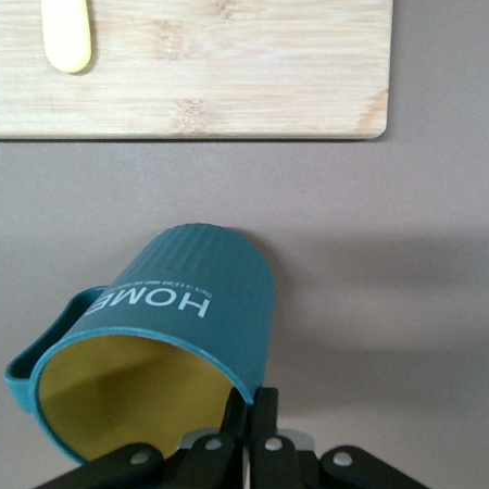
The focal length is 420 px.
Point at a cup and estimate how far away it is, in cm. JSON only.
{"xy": [142, 356], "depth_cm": 22.0}
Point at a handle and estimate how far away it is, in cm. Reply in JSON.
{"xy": [16, 375], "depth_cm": 18.4}
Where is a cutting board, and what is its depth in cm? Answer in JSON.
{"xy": [180, 67], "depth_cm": 21.5}
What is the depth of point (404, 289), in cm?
24.0
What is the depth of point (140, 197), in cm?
24.0
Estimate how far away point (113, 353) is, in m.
0.206
